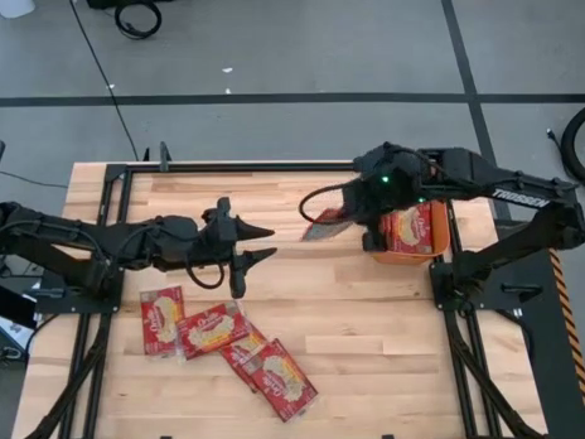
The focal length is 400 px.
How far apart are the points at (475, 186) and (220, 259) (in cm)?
42.4
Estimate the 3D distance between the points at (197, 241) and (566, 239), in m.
0.620
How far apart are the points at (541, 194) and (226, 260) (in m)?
0.517
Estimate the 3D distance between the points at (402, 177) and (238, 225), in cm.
28.7
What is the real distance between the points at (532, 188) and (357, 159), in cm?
28.6
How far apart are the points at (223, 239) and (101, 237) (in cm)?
20.9
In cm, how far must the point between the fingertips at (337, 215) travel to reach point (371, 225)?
9.8
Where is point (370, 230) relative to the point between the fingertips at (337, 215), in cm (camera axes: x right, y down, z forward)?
4.2, 3.0, -10.2
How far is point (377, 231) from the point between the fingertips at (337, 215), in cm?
11.6
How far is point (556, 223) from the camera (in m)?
0.655
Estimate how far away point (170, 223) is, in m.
0.617
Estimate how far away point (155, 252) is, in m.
0.651
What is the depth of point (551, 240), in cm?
69.3
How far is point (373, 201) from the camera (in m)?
0.692
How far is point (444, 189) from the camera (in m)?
0.605
